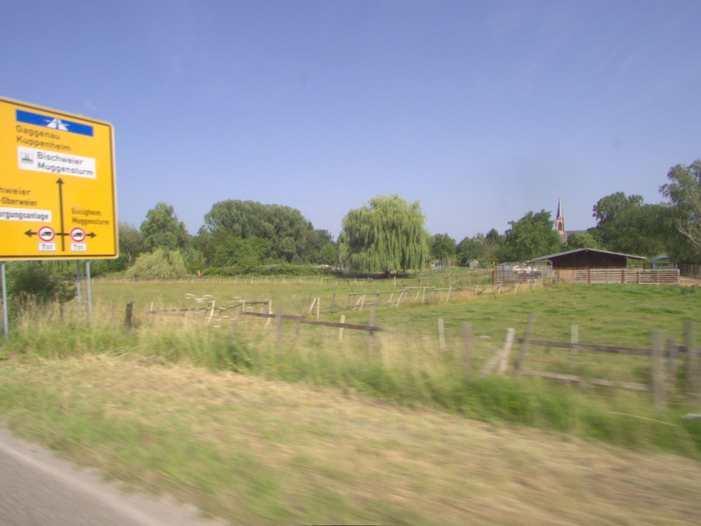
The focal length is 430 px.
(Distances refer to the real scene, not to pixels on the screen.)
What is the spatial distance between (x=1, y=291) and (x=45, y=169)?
4.20 metres

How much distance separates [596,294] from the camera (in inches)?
1569

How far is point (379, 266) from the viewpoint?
67.5 m

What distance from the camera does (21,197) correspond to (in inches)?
375

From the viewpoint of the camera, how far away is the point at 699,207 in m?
51.8

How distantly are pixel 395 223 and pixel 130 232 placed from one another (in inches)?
2237

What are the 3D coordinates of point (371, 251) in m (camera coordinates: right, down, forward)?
(3.26, -1.67, 67.19)

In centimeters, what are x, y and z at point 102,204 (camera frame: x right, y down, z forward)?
(-636, -144, 1096)

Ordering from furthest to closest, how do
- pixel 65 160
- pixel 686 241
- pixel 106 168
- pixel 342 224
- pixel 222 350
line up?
pixel 342 224 > pixel 686 241 > pixel 106 168 > pixel 65 160 > pixel 222 350

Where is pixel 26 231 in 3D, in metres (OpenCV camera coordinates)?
(-7.30, -0.69, 9.57)

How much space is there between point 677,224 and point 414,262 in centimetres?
3382

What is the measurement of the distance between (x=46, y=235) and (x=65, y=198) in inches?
38.6

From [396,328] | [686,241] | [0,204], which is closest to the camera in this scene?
[0,204]

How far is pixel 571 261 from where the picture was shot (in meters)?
52.7

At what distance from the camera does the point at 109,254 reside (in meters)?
11.1

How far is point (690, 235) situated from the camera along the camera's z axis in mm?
51515

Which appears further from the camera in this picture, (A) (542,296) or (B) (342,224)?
(B) (342,224)

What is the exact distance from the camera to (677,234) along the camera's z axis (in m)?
56.1

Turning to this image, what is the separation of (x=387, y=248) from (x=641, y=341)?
5197 cm

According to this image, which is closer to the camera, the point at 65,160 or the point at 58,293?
the point at 65,160

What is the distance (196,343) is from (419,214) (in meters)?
62.6

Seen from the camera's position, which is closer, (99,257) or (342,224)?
(99,257)

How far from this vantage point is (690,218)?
5465 cm
